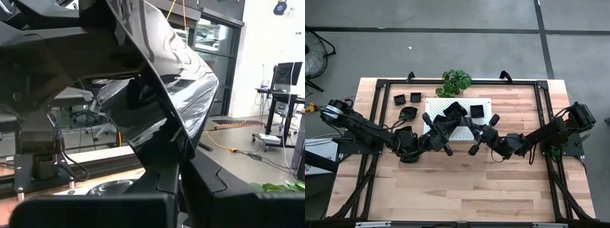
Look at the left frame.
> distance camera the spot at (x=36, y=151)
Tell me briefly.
It's about 0.49m away.
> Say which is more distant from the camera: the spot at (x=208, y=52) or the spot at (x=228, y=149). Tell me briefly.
I'd go with the spot at (x=208, y=52).
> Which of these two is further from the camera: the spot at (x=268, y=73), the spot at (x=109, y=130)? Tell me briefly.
The spot at (x=268, y=73) is deeper.
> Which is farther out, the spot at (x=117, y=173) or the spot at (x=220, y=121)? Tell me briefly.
The spot at (x=220, y=121).
